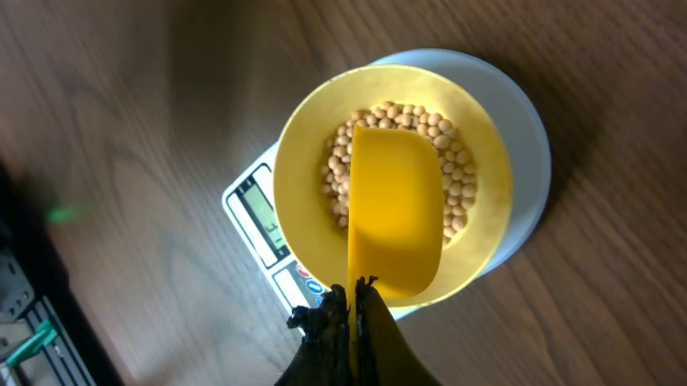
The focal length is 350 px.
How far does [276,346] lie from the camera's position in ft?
0.981

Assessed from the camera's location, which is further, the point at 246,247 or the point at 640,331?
the point at 246,247

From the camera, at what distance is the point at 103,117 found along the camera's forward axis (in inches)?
13.54

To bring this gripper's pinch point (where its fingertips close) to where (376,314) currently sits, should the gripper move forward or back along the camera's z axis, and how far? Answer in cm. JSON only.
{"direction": "back", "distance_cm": 2.0}

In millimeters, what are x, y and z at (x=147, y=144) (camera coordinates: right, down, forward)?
(-182, -44, 327)

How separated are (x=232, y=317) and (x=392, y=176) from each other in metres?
0.258

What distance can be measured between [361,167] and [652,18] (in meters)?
0.201

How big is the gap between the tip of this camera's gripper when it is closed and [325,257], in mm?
100

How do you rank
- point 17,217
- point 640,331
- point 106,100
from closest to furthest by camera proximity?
point 640,331 < point 106,100 < point 17,217

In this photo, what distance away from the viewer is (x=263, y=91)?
27.8 centimetres

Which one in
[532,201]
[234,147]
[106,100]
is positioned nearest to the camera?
[532,201]

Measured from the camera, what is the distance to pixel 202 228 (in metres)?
0.314

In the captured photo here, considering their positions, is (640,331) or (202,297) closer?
(640,331)

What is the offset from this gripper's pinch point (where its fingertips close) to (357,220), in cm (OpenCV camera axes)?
(0.6, -2.6, 1.5)

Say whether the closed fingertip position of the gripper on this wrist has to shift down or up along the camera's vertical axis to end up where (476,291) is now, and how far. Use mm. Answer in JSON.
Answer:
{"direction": "down", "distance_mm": 33}

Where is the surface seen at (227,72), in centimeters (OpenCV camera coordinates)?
(-9.4, -9.9, 28.8)

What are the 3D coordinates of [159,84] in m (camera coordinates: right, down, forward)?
(-0.164, -0.097, 0.315)

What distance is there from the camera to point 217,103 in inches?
11.59

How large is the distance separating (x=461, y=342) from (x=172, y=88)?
0.315 meters

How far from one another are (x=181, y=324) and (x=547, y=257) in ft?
1.049

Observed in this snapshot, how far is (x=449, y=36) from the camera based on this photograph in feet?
0.743

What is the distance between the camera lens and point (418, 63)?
0.198 metres

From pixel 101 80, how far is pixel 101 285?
0.214 meters

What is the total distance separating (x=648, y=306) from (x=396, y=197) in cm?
19.9

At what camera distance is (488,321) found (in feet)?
0.773

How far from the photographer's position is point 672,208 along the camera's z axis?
7.68 inches

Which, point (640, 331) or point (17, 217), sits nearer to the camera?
point (640, 331)
